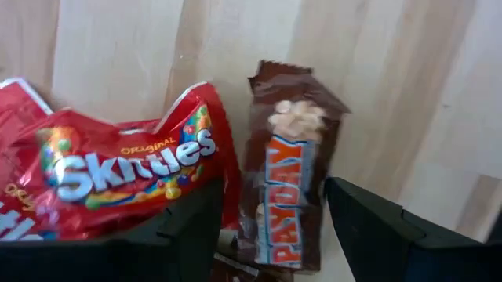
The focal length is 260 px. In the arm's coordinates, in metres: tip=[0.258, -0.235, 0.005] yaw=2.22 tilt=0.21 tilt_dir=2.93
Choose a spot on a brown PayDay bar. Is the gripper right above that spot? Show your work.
Brown PayDay bar: at (286, 180)
Going straight down, the gripper lands at: (276, 187)
Offset right in the picture ≈ 0.001 m
Offset up in the picture ≈ 0.008 m
Picture right, in the arm's axes = (cos(yaw), sin(yaw)) = (cos(2.22), sin(2.22)) = (-0.605, 0.797)
Picture up, in the arm's axes = (-sin(yaw), cos(yaw)) = (-0.797, -0.605)
Move = offset right × picture right + offset up × picture up = 0.001 × (-0.605, 0.797) + 0.008 × (-0.797, -0.605) = (-0.007, -0.004) m
Target = tip + move = (0.258, -0.235) + (-0.007, -0.004) = (0.251, -0.239) m
Distance to move = √((-0.007)² + (-0.004)²) = 0.008 m
Lined up (within 0.02 m)? 0.008 < 0.02, so yes
